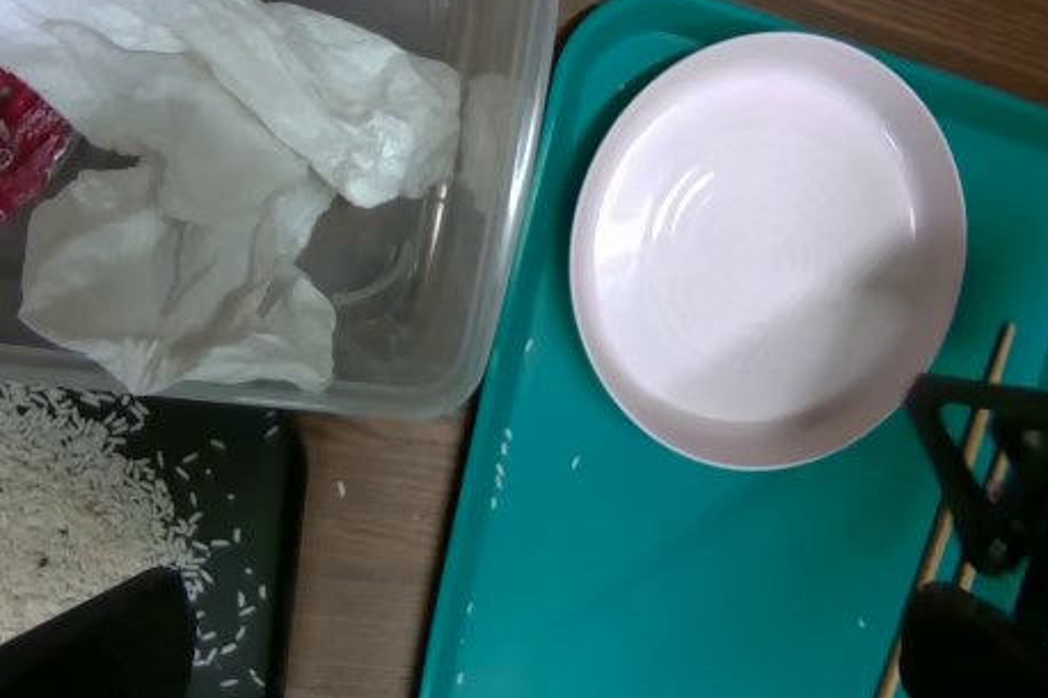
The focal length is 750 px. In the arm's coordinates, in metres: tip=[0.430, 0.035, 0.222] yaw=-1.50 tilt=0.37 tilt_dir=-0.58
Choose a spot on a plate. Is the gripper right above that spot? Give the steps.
Plate: pixel (769, 234)
Where the gripper would land: (447, 396)
Offset right in the picture ~ 0.153 m
Offset up in the picture ~ 0.046 m
Picture right, in the arm's axes = (cos(yaw), sin(yaw)) = (cos(-1.50), sin(-1.50)) = (0.071, -0.997)
Picture up, in the arm's axes = (-sin(yaw), cos(yaw)) = (0.997, 0.071)
Move = offset right * picture right + offset up * picture up = 0.153 * (0.071, -0.997) + 0.046 * (0.997, 0.071) = (0.057, -0.149) m
Target = tip + move = (0.430, 0.035) + (0.057, -0.149) = (0.487, -0.114) m
Distance to move = sqrt(0.057**2 + (-0.149)**2) = 0.160 m
Lined up (within 0.02 m)? 0.160 >= 0.02, so no
